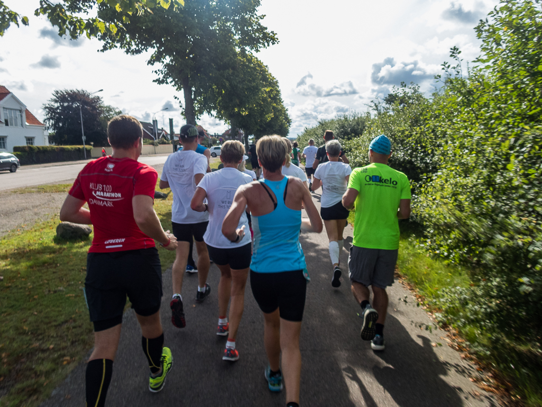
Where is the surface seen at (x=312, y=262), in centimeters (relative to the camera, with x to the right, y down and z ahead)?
(75, 108, 609)

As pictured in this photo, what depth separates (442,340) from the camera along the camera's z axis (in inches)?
140

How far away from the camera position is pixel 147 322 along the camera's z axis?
2.53 metres

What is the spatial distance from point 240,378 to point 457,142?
4.32 metres

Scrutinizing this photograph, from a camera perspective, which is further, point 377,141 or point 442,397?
point 377,141

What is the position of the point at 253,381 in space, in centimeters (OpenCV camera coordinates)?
(-15, 151, 283)

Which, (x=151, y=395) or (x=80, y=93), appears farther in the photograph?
(x=80, y=93)

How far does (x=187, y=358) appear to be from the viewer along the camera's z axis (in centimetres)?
317

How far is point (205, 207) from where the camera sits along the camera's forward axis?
351 centimetres

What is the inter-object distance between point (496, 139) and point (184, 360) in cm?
404

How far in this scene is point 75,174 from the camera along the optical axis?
22547 millimetres

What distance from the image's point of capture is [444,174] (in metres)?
5.17

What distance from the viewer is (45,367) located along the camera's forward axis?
2.99 m

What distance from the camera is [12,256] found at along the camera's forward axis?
6258mm

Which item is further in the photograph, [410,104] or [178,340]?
[410,104]

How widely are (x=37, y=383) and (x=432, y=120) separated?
24.2ft

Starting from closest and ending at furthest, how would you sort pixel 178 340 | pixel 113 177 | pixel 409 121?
pixel 113 177, pixel 178 340, pixel 409 121

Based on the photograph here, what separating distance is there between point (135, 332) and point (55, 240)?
4.84 meters

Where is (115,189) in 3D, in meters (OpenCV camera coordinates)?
(-1.06, -0.10, 2.27)

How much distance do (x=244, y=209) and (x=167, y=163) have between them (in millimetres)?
2280

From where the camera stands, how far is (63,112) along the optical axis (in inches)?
2041

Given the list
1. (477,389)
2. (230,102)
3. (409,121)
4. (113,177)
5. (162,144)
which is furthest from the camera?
(162,144)

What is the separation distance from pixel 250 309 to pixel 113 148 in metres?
2.72
